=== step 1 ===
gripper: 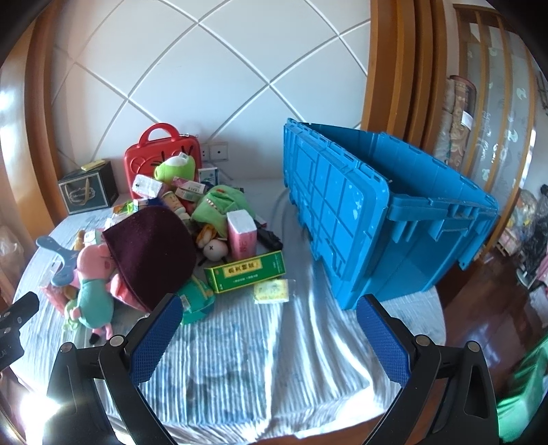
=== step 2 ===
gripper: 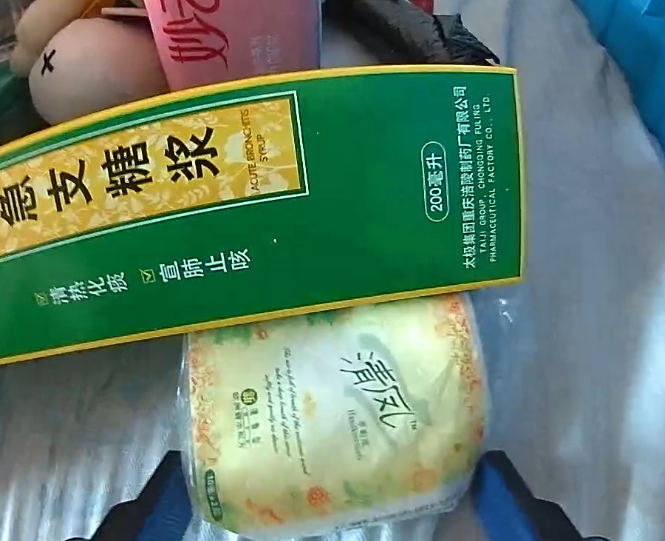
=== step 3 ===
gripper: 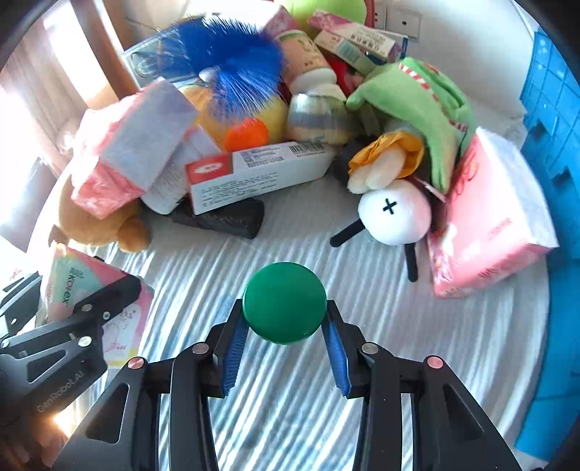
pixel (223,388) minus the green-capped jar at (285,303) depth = -4.0 cm
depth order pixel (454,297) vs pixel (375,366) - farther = Pixel (454,297)
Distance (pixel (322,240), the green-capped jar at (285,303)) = 10.7 cm
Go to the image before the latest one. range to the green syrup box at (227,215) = 9.7 cm
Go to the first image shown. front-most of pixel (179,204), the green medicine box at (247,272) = The green medicine box at (247,272)
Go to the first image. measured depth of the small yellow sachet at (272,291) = 43.4 cm
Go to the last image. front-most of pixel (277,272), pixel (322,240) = Pixel (277,272)
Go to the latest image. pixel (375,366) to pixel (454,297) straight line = 15.5 cm
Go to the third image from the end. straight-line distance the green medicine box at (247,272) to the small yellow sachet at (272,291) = 6.7 cm
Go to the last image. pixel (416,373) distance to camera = 6.2 cm
